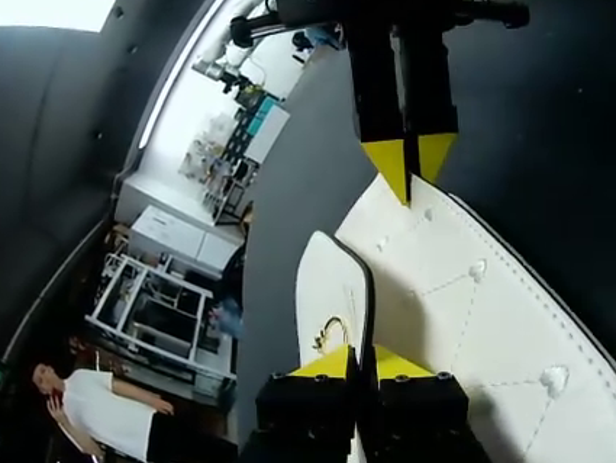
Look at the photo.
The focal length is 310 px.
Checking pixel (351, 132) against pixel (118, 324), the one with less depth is pixel (351, 132).
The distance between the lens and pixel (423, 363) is 0.11 m.
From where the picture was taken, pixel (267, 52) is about 4.73 m away.
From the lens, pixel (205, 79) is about 4.95 m away.
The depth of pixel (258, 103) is 4.70 m.
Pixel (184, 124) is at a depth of 5.27 m.
